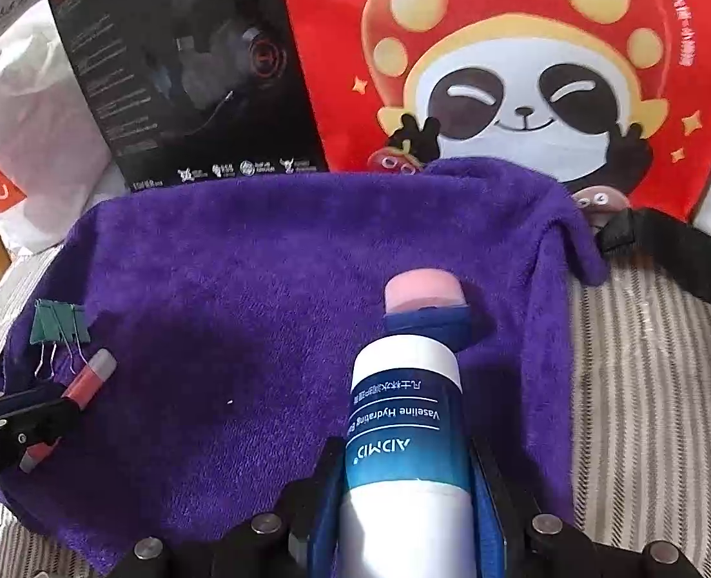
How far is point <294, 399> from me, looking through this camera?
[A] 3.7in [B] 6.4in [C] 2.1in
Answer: B
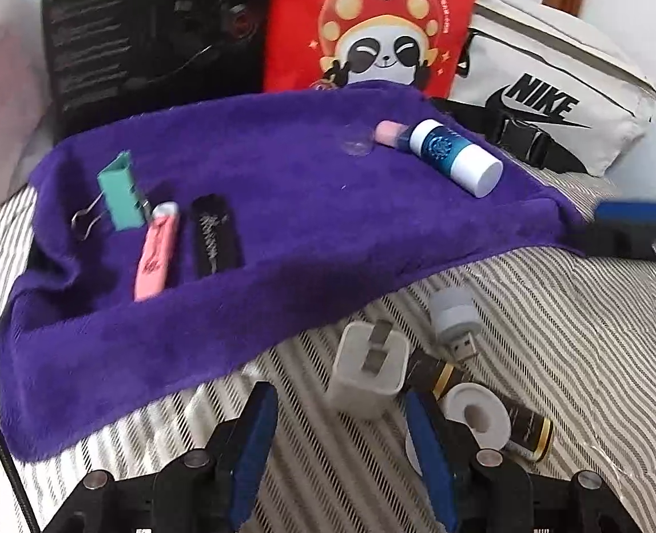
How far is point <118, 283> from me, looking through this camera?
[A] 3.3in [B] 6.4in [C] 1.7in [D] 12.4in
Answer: B
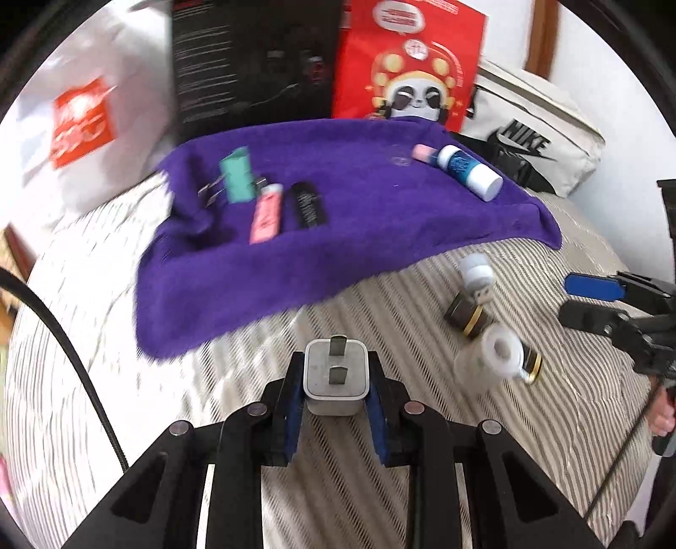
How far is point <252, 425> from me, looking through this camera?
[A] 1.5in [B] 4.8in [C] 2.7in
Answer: C
